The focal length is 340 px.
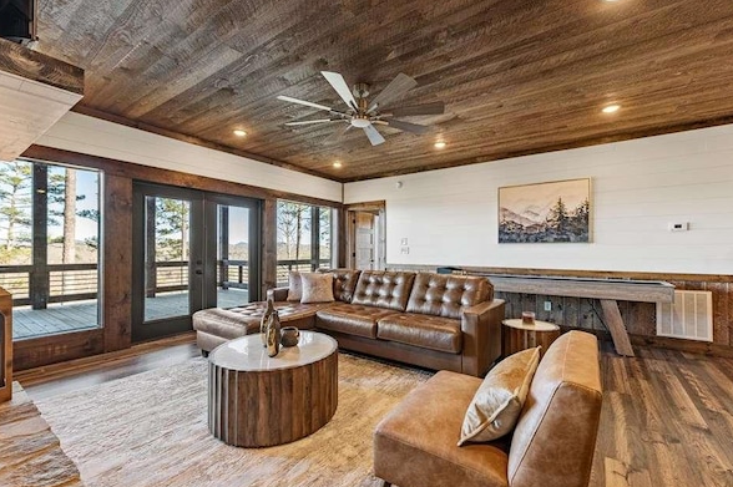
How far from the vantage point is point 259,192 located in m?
5.57

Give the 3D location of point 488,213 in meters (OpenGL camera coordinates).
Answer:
(1.98, 0.49, -5.48)

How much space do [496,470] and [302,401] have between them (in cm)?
131

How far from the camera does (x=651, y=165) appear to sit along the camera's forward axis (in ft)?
14.0

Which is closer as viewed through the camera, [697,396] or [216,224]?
[697,396]

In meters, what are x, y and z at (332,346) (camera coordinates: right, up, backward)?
(-0.26, -0.79, -2.60)

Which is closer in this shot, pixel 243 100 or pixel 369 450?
pixel 369 450

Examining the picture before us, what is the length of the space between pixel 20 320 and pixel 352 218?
17.3 feet

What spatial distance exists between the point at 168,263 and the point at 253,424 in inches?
128

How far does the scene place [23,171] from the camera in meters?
3.48

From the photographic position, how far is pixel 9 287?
3.44m

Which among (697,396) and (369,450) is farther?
(697,396)

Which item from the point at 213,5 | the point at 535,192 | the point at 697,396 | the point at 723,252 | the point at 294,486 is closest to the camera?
the point at 294,486

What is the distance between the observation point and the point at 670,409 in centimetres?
262

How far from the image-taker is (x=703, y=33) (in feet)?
7.61

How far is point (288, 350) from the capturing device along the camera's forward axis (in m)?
2.54

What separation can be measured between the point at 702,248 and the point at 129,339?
692 centimetres

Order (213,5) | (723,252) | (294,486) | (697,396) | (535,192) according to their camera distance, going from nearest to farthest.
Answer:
(294,486) → (213,5) → (697,396) → (723,252) → (535,192)

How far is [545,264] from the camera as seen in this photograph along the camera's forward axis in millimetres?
4985

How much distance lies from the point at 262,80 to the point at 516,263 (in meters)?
4.30

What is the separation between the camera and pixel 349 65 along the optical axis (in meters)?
2.76

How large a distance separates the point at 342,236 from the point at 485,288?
4033 millimetres

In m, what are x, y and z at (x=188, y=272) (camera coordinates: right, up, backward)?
(-2.49, -0.40, -4.74)
